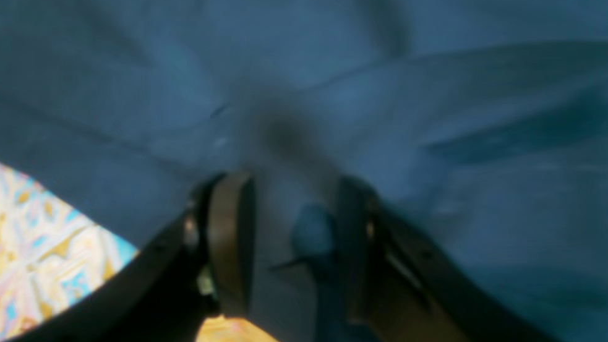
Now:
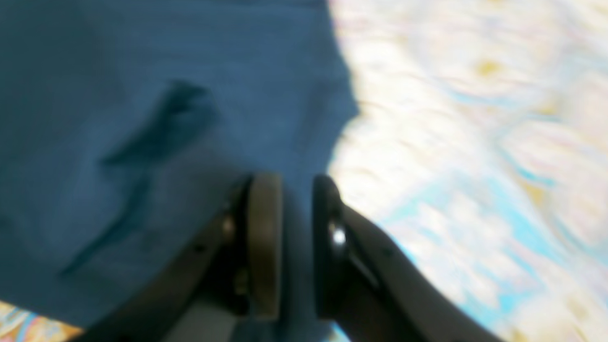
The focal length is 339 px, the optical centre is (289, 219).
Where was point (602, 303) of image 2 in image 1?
out of view
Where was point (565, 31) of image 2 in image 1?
out of view
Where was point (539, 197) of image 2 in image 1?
out of view
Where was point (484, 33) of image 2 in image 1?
out of view
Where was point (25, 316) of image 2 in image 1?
out of view
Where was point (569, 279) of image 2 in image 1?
out of view
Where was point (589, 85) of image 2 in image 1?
out of view
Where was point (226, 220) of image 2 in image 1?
on the gripper
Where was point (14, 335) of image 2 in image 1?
out of view
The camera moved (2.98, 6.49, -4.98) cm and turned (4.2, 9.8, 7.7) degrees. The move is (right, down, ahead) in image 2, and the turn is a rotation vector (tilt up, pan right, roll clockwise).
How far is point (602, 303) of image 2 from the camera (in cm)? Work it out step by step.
Match in image 1: out of view, so can't triangulate
Depth by eye ≈ 18.6 cm
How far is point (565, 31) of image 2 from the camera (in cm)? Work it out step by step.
Match in image 1: out of view, so can't triangulate
Depth by eye ≈ 19.3 cm
